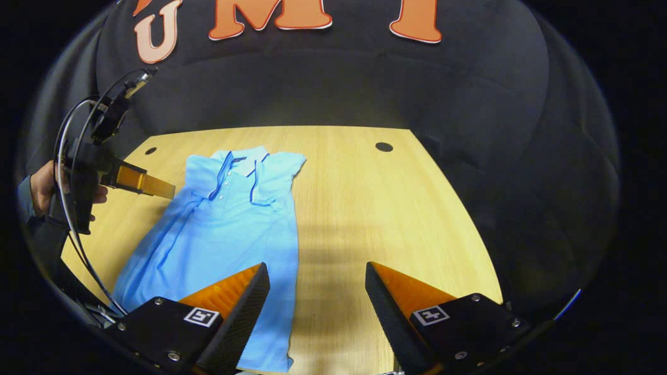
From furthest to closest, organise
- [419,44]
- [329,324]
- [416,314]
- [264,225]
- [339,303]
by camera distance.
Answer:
[419,44] → [264,225] → [339,303] → [329,324] → [416,314]

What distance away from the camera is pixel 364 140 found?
57.8cm

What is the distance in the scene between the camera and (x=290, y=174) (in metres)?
0.432

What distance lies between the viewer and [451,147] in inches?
23.96

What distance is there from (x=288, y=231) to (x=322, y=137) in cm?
35.8

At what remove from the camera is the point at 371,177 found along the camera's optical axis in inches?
17.66

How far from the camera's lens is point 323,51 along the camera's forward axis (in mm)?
421

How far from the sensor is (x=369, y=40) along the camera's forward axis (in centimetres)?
38.8

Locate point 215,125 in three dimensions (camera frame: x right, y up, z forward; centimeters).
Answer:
(-41.6, 25.2, 60.7)

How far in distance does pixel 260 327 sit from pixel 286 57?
65.2cm

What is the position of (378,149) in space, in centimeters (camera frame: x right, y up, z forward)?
(12.6, 11.8, 54.3)

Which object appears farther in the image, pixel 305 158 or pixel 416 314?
pixel 305 158

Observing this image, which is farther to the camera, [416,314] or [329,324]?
[329,324]

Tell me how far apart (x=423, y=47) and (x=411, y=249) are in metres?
0.562

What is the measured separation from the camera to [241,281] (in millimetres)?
109

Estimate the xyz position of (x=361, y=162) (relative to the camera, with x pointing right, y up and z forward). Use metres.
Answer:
(0.070, 0.069, 0.491)

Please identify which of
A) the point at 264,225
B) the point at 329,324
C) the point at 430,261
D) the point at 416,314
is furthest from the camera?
the point at 264,225

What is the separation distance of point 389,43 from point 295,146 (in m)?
0.424

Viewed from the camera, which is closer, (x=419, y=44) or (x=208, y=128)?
(x=419, y=44)

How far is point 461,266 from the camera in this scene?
0.274 meters

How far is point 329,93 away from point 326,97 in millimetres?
17

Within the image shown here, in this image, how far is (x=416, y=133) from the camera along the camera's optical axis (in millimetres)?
645

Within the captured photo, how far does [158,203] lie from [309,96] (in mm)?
528
